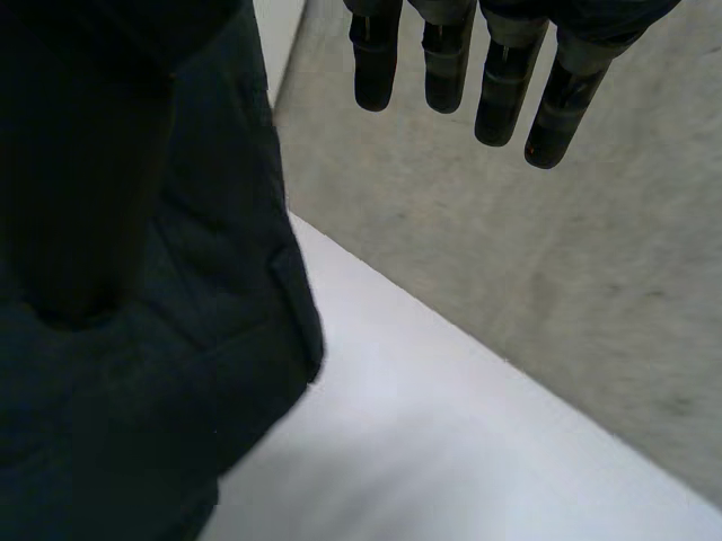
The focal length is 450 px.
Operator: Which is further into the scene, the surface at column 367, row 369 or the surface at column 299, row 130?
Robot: The surface at column 299, row 130
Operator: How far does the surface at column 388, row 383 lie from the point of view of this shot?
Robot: 433 mm
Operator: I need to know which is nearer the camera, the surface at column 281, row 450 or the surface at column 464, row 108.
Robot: The surface at column 281, row 450
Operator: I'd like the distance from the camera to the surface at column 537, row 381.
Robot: 573 mm
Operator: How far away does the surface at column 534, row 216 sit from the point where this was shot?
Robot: 568 mm
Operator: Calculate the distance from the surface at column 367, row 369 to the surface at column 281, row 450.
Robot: 151 mm
